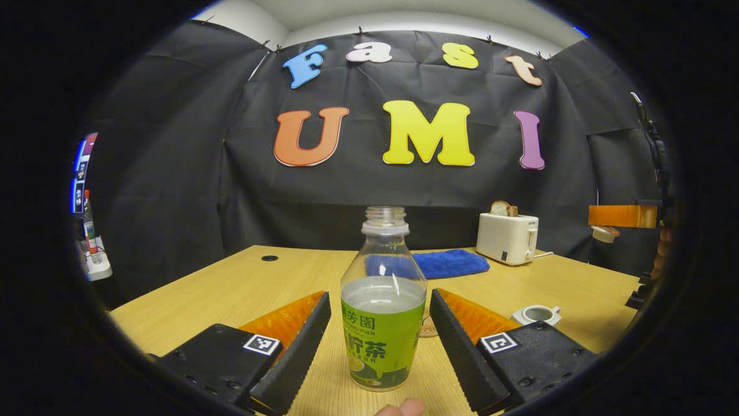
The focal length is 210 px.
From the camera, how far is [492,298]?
271mm

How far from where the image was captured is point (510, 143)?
578mm

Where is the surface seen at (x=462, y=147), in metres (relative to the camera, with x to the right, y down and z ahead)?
(0.313, -0.236, 0.599)

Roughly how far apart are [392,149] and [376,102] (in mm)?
215

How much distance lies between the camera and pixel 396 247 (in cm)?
11.4

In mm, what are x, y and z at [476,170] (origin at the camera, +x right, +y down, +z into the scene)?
(359, -147, 597)

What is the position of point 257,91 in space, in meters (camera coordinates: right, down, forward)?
(-0.506, -0.589, 0.645)

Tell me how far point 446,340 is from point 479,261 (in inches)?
16.19

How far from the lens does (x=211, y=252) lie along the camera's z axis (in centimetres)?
54.8

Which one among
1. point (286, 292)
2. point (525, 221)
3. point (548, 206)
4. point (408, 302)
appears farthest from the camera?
point (548, 206)

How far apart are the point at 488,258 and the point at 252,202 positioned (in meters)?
0.808

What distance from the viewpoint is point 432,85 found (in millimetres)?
607

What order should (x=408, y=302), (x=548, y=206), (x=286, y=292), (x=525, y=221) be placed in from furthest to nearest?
(x=548, y=206) → (x=525, y=221) → (x=286, y=292) → (x=408, y=302)

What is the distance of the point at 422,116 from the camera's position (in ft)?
1.991

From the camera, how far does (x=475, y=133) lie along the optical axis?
595 millimetres

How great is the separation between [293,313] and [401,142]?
613 millimetres

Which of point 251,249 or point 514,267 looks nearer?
point 514,267

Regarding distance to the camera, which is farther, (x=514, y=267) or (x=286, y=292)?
(x=514, y=267)

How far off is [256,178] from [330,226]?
1.100ft

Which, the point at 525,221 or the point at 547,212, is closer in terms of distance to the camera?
the point at 525,221

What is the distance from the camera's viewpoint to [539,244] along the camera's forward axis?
527 mm

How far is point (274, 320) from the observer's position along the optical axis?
9.5 centimetres

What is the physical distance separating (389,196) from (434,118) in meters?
0.354
